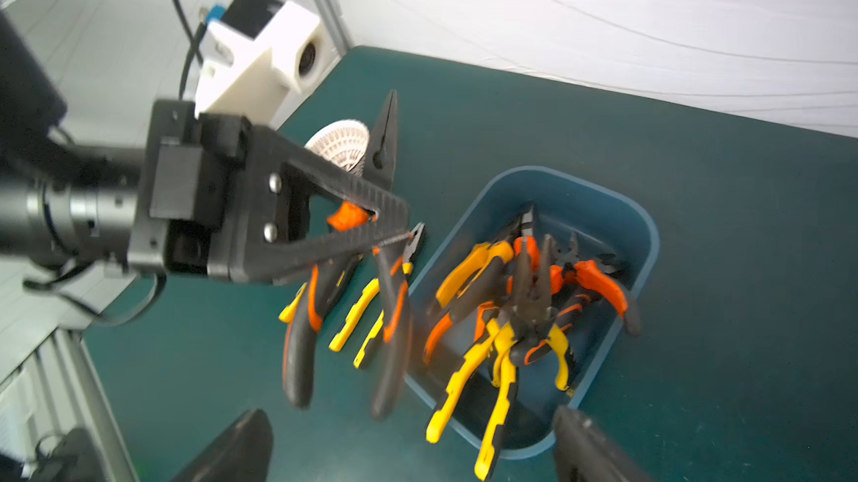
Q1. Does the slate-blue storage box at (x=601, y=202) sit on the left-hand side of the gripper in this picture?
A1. No.

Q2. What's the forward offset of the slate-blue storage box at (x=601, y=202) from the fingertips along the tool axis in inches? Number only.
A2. 9.3

